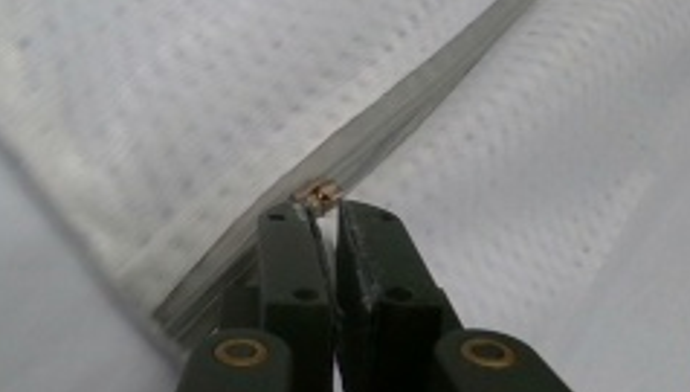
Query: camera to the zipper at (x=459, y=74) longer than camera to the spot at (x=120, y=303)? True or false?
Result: true
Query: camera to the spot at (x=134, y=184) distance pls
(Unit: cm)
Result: about 10.0 cm
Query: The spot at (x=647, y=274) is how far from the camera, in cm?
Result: about 21.4 cm
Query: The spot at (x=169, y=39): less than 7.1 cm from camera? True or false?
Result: false
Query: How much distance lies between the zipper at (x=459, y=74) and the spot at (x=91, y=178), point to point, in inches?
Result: about 4.2 in
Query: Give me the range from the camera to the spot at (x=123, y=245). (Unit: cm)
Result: about 9.8 cm
